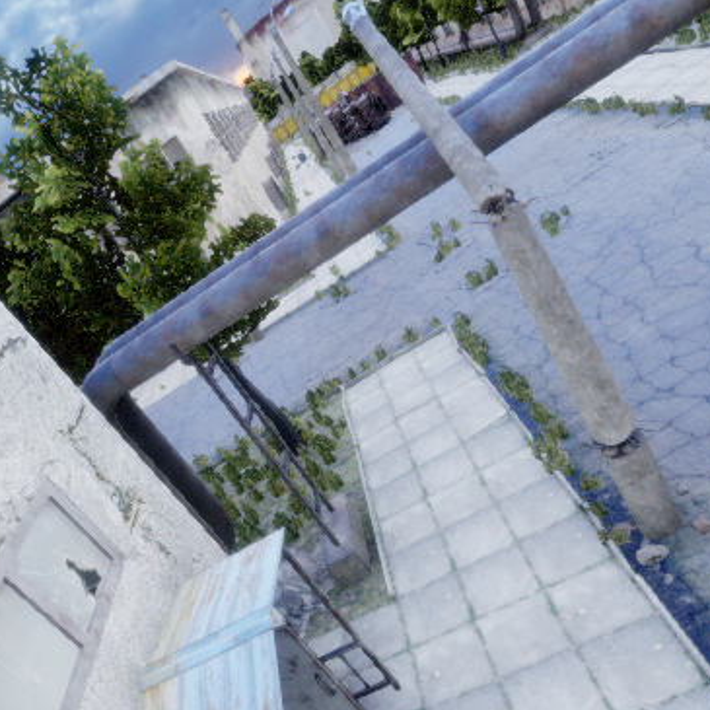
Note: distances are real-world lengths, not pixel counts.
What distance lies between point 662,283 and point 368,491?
694 centimetres

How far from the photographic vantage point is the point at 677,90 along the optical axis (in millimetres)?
21948

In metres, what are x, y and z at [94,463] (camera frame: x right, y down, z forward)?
(-3.20, 1.33, 7.16)

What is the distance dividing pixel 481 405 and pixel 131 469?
7.29 m

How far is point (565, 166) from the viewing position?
21.9 metres

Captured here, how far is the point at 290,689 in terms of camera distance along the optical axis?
7.33m

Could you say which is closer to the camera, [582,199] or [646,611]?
[646,611]

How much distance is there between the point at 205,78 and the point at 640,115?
27136mm

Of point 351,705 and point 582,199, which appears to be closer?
point 351,705

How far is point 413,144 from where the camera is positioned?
9008 millimetres

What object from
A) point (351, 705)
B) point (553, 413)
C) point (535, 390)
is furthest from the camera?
point (535, 390)

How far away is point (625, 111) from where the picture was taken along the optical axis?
23.0 metres

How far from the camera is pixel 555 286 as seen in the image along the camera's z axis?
733 centimetres

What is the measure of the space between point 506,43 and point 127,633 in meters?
49.4

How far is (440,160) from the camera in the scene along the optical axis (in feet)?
26.6

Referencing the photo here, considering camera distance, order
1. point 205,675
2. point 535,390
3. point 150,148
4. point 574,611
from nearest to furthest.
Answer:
point 205,675, point 574,611, point 535,390, point 150,148

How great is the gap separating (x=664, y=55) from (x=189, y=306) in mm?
24007

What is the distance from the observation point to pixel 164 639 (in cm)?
617

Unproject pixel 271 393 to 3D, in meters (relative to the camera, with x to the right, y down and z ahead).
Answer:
(-2.70, 1.28, 19.44)

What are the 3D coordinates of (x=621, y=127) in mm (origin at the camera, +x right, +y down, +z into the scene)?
(8131, -6932, 21999)

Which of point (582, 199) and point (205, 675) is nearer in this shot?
point (205, 675)

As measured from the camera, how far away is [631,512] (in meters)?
8.31

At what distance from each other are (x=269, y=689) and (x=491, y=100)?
22.9ft
